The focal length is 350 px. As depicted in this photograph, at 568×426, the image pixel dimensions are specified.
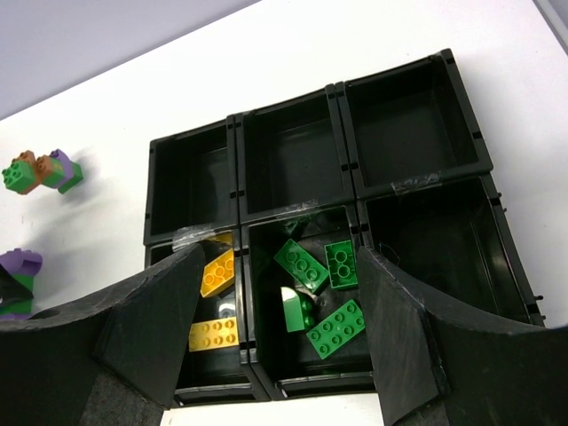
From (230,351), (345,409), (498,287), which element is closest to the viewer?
(498,287)

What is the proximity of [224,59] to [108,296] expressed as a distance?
1.751ft

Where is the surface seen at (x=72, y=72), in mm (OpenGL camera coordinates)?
(-407, 258, -640)

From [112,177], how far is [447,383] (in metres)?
0.584

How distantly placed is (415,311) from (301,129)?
40.6 centimetres

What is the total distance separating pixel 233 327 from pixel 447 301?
34.8 cm

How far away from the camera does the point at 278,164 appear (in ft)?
1.503

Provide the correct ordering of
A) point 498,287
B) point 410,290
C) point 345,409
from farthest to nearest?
point 345,409
point 498,287
point 410,290

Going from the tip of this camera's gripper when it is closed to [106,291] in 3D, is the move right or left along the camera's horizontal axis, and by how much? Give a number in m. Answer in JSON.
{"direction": "left", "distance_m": 0.045}

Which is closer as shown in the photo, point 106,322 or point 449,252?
point 106,322

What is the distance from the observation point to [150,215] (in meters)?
0.398

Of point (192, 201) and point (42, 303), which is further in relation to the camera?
point (42, 303)

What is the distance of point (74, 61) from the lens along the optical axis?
0.619m

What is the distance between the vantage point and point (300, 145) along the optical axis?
0.456 m

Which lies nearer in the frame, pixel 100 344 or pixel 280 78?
pixel 100 344

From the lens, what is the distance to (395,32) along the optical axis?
46.3cm

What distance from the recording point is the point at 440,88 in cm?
37.9

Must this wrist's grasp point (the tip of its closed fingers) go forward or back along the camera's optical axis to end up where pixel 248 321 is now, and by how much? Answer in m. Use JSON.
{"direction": "forward", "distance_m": 0.178}

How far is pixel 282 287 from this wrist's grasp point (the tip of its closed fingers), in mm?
232

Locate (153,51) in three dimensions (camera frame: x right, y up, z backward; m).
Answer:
(-0.246, 0.285, -0.614)

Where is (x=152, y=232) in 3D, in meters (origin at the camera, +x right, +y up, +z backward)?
(-0.157, -0.025, -0.391)

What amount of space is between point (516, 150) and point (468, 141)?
95mm

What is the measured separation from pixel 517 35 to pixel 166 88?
0.503 metres

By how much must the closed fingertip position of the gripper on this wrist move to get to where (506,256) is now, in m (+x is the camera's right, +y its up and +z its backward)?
(0.178, -0.018, -0.127)

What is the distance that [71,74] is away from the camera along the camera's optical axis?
2.113ft

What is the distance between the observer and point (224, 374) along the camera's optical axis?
15.58 inches

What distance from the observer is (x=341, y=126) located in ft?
1.162
